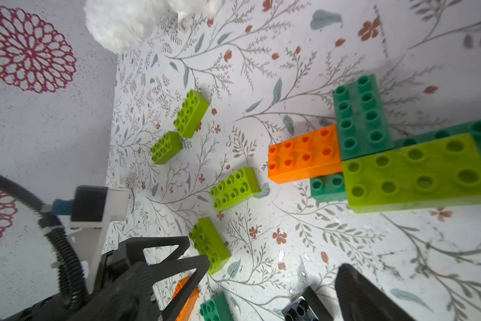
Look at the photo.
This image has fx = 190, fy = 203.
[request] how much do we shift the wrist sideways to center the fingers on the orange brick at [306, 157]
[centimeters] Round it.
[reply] It's 5 cm right.
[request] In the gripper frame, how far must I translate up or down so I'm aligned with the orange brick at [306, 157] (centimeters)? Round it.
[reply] Just 2 cm up.
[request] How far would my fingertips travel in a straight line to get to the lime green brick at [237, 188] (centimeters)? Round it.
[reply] About 14 cm from the lime green brick at [237, 188].
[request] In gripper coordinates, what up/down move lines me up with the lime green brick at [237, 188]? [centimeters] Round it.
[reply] For the arm to point straight at the lime green brick at [237, 188], its up/down shift in the gripper's own frame is 4 cm down.
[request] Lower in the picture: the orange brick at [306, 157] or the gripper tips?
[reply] The gripper tips are lower in the picture.
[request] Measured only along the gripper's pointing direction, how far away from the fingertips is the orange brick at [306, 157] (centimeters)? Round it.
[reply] Something like 8 cm.
